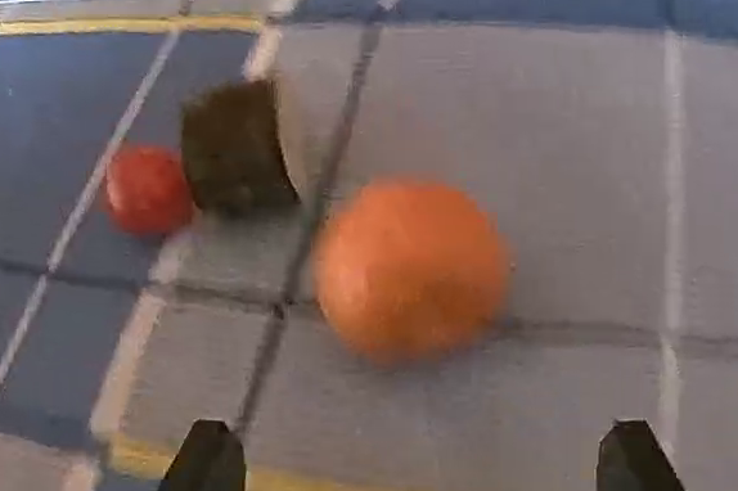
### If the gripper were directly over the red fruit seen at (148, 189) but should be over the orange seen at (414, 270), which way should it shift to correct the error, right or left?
Right.

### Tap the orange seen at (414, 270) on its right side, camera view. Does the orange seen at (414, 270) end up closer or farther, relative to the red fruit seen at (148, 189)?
Closer.

